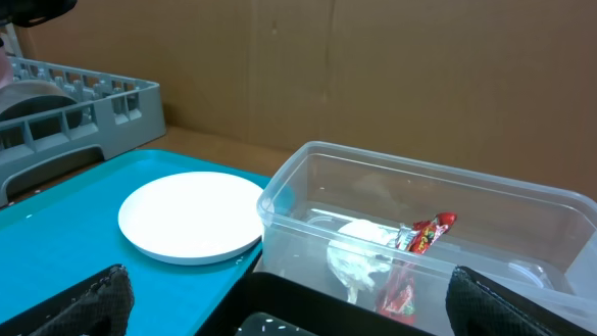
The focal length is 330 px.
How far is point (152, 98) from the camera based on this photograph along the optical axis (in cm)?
62.8

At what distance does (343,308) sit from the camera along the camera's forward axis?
10.66 inches

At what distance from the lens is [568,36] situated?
45.5cm

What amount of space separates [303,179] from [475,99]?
319mm

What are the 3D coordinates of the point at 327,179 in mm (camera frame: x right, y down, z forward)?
(37, 14, 432)

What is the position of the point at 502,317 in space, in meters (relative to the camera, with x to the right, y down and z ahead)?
(0.044, 0.032, 0.073)

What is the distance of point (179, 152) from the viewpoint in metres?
0.609

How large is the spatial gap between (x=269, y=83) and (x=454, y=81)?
12.49 inches

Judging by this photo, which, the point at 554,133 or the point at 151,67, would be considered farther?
the point at 151,67

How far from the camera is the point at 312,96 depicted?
0.609m

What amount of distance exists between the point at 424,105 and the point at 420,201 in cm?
20.9

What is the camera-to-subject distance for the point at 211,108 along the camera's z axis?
2.265 ft

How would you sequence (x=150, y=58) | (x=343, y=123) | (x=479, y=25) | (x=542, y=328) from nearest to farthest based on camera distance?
(x=542, y=328) < (x=479, y=25) < (x=343, y=123) < (x=150, y=58)

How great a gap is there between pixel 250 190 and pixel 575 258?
0.375 m

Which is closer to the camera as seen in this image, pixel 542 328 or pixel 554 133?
pixel 542 328

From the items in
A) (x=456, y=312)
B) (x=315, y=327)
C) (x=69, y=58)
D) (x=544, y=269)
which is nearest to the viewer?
(x=456, y=312)

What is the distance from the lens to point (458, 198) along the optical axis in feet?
1.310

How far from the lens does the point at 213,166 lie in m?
0.539

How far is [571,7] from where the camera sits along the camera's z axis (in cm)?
44.3

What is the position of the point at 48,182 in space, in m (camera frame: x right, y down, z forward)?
(-0.367, 0.021, 0.470)

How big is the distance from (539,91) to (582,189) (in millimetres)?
174

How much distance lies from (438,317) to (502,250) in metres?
0.192

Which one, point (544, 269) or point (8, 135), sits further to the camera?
point (8, 135)
